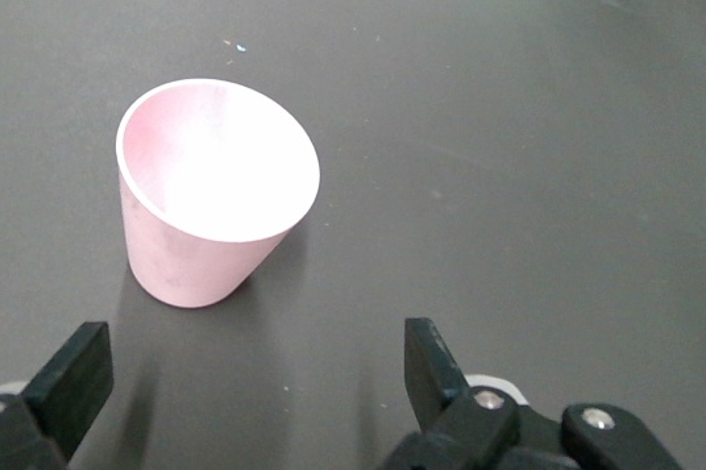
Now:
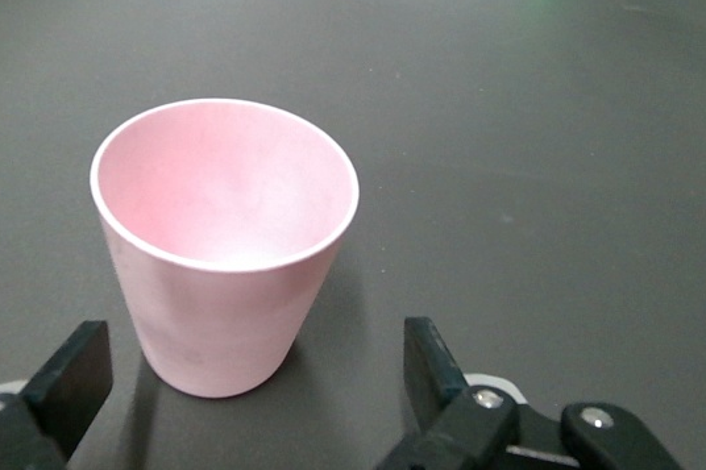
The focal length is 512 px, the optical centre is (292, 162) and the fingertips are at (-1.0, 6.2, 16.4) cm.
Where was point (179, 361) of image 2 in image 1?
[161, 281]
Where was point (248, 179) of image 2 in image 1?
[233, 151]
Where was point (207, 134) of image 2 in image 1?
[205, 108]
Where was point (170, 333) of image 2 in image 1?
[160, 265]
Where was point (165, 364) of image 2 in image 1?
[149, 281]
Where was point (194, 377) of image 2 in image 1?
[169, 292]
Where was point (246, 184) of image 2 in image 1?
[232, 155]
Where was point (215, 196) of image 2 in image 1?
[204, 156]
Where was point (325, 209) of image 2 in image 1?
[293, 192]
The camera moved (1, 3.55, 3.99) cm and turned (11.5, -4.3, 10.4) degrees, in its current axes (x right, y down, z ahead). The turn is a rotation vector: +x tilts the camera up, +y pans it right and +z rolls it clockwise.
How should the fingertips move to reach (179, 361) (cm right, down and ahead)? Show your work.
Match in image 1: (161, 281)
Lens distortion: small
With the camera's turn undone = (161, 281) rotated by (-11.5, 4.3, -10.4) degrees = (228, 413)
Disparity in y = 413 - 361 = 52 px
Pixels from centre = 413 - 162 = 251 px
Depth = (focal length * move down - pixels from centre * move ahead) / disparity = (512 * 3.55 - 251 * 3.99) / 52 = (1817.6 - 1001.49) / 52 = 816.11 / 52 = 15.7 cm
Right of the camera = (x - centre x) * depth / focal length = (179 - 292) * 15.7 / 512 = -3.5 cm
Down from the camera = (y - centre y) * depth / focal length = (361 - 162) * 15.7 / 512 = 6.1 cm
From the fingertips = (right, down, depth) - fingertips = (-3.5, 6.1, 15.7) - (-1.0, 6.2, 16.4) = (-2.5, -0.1, -0.7) cm
Between the fingers? maybe
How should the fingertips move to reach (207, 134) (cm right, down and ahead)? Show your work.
Match in image 1: (205, 108)
Lens distortion: small
With the camera's turn undone = (205, 108) rotated by (-11.5, 4.3, -10.4) degrees = (245, 224)
Disparity in y = 224 - 134 = 90 px
Pixels from centre = 224 - 162 = 62 px
Depth = (focal length * move down - pixels from centre * move ahead) / disparity = (512 * 3.55 - 62 * 3.99) / 90 = (1817.6 - 247.38) / 90 = 1570.22 / 90 = 17.4 cm
Right of the camera = (x - centre x) * depth / focal length = (207 - 292) * 17.4 / 512 = -2.9 cm
Down from the camera = (y - centre y) * depth / focal length = (134 - 162) * 17.4 / 512 = -1.0 cm
From the fingertips = (right, down, depth) - fingertips = (-2.9, -1.0, 17.4) - (-1.0, 6.2, 16.4) = (-1.9, -7.2, 1.0) cm
Between the fingers? no
